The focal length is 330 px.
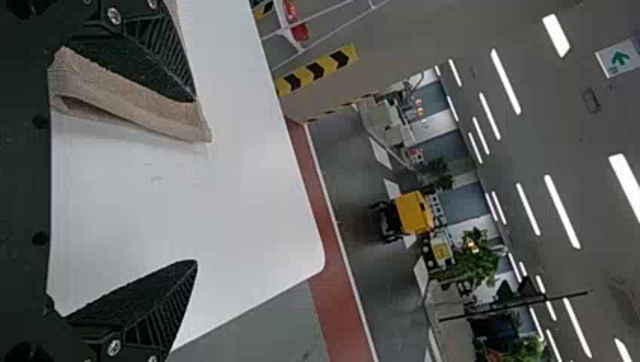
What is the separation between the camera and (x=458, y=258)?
28.024 feet

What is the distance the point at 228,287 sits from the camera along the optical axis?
324 millimetres

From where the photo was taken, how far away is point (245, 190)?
410 mm

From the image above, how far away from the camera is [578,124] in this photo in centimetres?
382.3

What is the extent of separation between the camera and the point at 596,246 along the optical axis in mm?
4601

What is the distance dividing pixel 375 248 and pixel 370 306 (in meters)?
1.086

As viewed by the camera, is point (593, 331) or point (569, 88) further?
point (593, 331)

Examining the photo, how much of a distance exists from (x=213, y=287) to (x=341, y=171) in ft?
12.416

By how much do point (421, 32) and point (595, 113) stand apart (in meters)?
2.483

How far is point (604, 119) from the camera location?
326.7 centimetres

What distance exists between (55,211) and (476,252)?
9361 millimetres

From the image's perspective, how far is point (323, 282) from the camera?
97.71 inches

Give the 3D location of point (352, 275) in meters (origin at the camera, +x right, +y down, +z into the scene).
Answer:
(0.261, 0.909, 3.110)

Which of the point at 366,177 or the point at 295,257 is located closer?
the point at 295,257

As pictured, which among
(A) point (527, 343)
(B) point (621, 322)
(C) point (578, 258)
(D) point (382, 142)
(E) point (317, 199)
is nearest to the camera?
(E) point (317, 199)

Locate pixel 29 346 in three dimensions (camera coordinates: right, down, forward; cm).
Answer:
(-9.2, 5.2, 10.1)

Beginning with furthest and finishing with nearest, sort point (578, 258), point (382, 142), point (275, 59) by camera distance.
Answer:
point (382, 142)
point (578, 258)
point (275, 59)

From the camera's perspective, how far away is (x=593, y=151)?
3700 millimetres

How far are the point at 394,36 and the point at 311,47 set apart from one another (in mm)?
578

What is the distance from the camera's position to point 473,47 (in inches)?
104.04

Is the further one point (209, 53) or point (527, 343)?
point (527, 343)

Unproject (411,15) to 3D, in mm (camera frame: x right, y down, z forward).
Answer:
(555, -1053, 2093)

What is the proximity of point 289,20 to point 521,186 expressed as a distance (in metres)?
7.405
